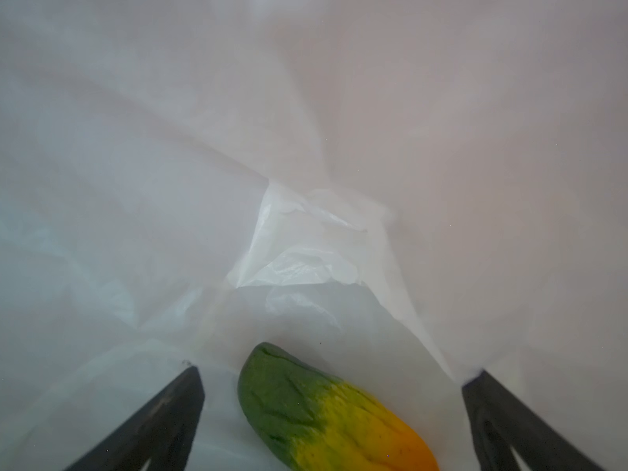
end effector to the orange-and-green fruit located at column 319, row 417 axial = 18 millimetres
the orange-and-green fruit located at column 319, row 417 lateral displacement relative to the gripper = Left by 4 millimetres
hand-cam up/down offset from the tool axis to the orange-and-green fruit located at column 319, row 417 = Down by 52 millimetres
